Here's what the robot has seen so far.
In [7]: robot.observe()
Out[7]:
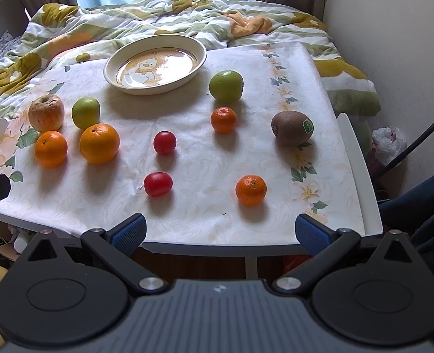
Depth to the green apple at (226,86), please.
roughly 32.6 centimetres
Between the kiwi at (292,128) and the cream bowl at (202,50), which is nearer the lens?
the kiwi
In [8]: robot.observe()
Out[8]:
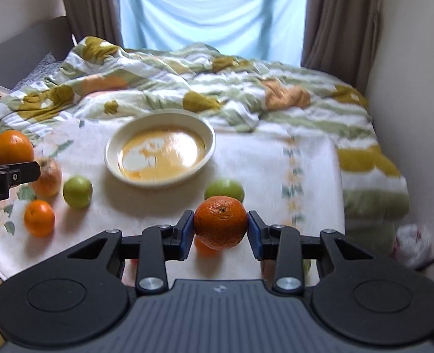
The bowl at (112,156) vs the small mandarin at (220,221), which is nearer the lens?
the small mandarin
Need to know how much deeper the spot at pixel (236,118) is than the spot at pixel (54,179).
roughly 39.3 centimetres
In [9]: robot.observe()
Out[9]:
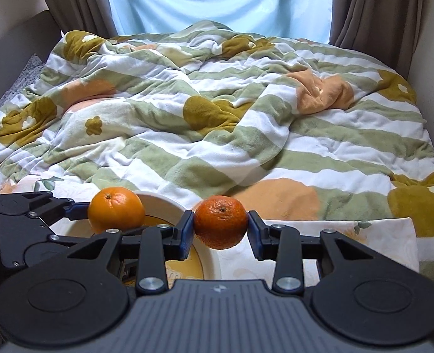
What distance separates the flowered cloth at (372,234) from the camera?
roughly 21.9 centimetres
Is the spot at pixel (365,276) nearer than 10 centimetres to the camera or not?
yep
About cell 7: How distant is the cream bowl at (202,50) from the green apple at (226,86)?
roughly 12.6 centimetres
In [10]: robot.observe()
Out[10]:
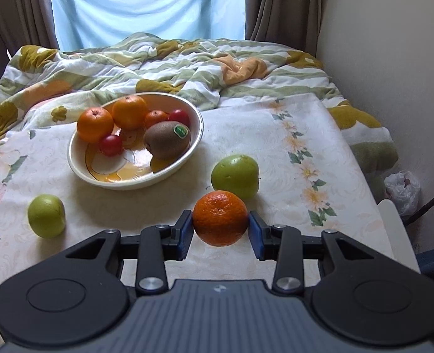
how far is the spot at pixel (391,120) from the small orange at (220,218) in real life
roughly 87.1 centimetres
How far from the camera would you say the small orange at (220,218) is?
roughly 12.2 centimetres
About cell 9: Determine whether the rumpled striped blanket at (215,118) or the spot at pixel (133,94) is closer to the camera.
the rumpled striped blanket at (215,118)
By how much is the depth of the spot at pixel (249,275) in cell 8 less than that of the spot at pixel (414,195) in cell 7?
5.8 centimetres
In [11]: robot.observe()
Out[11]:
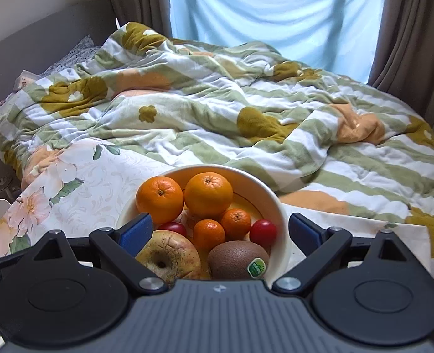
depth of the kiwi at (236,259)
roughly 21.2 centimetres
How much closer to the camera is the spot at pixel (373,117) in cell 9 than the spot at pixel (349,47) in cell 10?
27.8 centimetres
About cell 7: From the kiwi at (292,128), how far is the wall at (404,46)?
roughly 71.9 centimetres
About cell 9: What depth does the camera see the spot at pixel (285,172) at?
roughly 49.5 centimetres
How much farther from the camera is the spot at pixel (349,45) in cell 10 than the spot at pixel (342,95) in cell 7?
28.4 centimetres
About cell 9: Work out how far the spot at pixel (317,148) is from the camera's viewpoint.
roughly 54.6 centimetres
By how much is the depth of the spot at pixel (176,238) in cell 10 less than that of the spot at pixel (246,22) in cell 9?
97.3 centimetres
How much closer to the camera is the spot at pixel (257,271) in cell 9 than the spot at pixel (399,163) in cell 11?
34.4 centimetres
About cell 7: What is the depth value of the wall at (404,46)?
roughly 52.1 centimetres
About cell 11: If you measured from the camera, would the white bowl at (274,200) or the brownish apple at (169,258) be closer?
the brownish apple
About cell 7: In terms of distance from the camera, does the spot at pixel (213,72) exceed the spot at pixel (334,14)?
nope
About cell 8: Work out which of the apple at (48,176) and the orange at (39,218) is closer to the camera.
the orange
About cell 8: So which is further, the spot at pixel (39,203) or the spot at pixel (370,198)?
the spot at pixel (370,198)
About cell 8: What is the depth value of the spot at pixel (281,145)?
roughly 43.5 centimetres
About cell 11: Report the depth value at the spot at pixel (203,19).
roughly 124.7 centimetres
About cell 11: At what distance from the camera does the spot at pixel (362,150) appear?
roughly 62.9 centimetres
